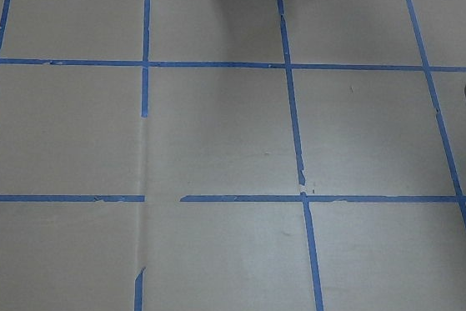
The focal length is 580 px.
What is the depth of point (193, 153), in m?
0.893
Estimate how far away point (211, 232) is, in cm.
83.0
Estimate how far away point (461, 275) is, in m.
0.822
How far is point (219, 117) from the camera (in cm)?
92.2
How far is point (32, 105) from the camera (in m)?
0.919
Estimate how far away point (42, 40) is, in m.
0.987
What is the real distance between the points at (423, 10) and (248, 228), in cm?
53.4
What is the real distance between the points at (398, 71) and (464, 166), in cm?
18.9
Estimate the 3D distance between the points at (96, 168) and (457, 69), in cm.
62.9
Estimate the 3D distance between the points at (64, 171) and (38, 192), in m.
0.048
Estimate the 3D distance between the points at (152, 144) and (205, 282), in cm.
22.4
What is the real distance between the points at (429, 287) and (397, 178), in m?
0.164
